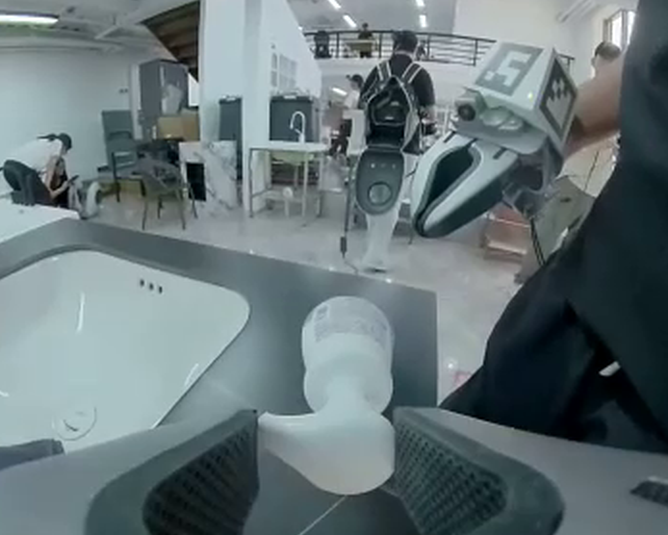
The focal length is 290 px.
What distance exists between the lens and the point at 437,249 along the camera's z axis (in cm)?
268.3

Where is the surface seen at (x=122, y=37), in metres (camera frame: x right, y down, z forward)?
(-3.205, -3.578, 3.127)

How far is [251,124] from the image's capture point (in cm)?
282.4

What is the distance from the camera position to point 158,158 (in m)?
2.909

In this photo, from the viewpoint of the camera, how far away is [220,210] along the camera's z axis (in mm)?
3096

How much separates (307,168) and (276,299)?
9.143 ft

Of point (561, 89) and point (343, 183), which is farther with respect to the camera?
point (343, 183)

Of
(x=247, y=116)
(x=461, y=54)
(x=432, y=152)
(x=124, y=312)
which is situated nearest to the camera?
(x=432, y=152)

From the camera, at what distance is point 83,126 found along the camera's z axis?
333.0 cm

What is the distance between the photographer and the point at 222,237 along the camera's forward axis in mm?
2592

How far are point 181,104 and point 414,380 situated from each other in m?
4.712

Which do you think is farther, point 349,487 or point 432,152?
point 432,152

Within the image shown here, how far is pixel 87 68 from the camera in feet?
10.037

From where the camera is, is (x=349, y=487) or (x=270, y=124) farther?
(x=270, y=124)

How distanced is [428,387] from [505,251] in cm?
278.2

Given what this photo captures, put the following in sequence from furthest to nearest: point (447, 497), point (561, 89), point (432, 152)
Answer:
point (432, 152) > point (561, 89) > point (447, 497)

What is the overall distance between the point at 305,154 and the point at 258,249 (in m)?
1.118

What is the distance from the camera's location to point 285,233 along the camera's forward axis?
2.734 m

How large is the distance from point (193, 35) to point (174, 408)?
15.763 ft

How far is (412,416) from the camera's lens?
0.329ft

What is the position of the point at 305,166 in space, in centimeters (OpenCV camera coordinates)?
(-29.1, -104.1, 288.1)

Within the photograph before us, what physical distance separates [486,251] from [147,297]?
2.902 metres

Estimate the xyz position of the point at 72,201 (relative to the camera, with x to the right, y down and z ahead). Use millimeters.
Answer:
(-3181, -826, 2745)
